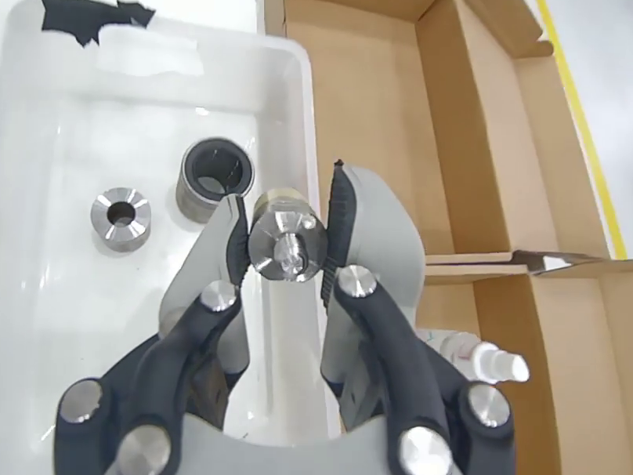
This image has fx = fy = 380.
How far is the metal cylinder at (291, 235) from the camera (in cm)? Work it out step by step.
Physical size ≈ 2.3 cm
Opposite edges: (250, 235), (326, 235)
Size in the image = 326 - 250 = 76 px
Depth = focal length × physical size / size in the image = 380 × 2.3 / 76 = 11.5 cm
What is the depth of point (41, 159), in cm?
28.3
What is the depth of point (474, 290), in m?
0.40
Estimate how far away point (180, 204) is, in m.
0.30
